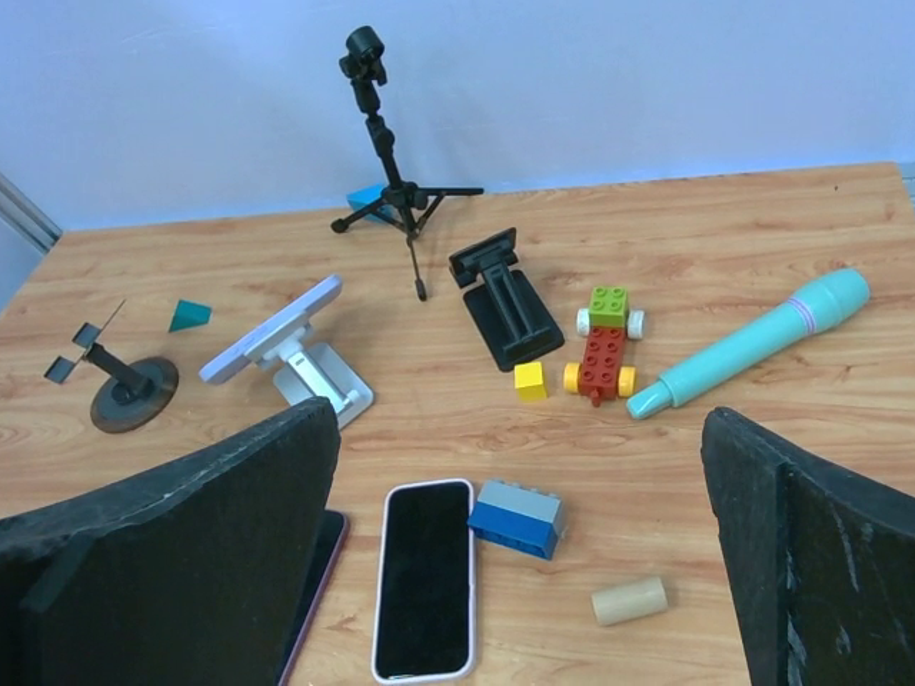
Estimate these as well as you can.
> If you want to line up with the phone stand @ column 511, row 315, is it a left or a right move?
left
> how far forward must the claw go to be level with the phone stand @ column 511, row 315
12.0 inches
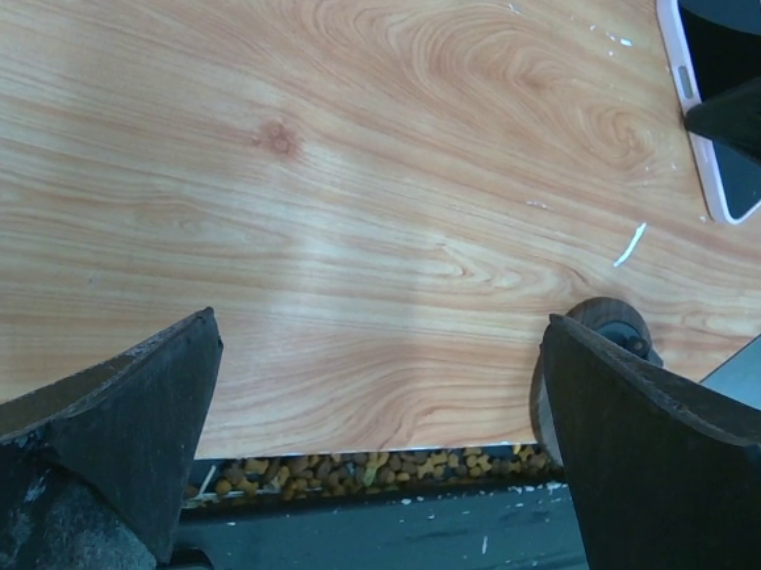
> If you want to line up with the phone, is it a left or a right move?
right
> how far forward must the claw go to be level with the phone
8.7 inches
